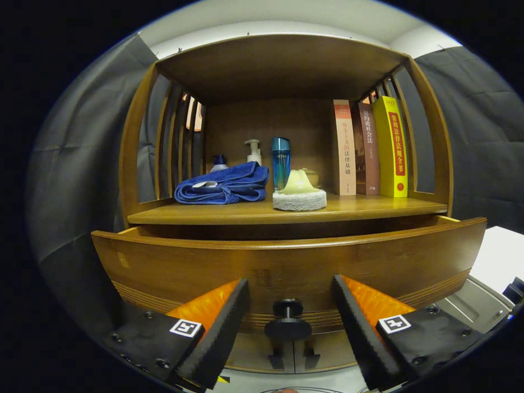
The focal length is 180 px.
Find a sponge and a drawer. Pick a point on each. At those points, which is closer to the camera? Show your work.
Sponge: at (299, 199), depth ≈ 25.6 cm
Drawer: at (288, 269), depth ≈ 14.9 cm
Compare the depths: 14.9 < 25.6
Closer to the camera: drawer
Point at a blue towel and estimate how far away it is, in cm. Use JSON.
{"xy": [223, 184], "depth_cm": 34.2}
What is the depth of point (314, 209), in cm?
26.5
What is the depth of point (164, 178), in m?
0.38
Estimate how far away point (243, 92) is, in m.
0.50
